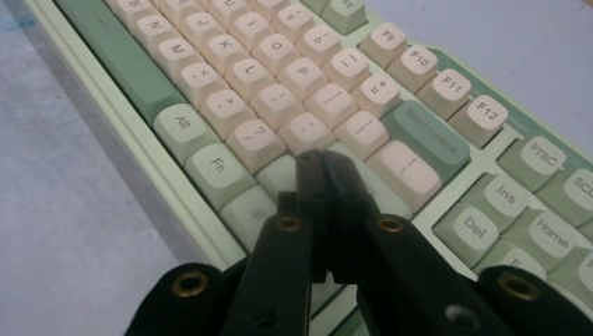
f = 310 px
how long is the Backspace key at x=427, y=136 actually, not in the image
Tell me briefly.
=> It's about 3.6 centimetres long.
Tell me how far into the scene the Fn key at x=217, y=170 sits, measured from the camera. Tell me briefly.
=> Estimated at 10.9 centimetres.
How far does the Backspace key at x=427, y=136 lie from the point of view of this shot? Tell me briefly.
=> 12.3 centimetres from the camera.
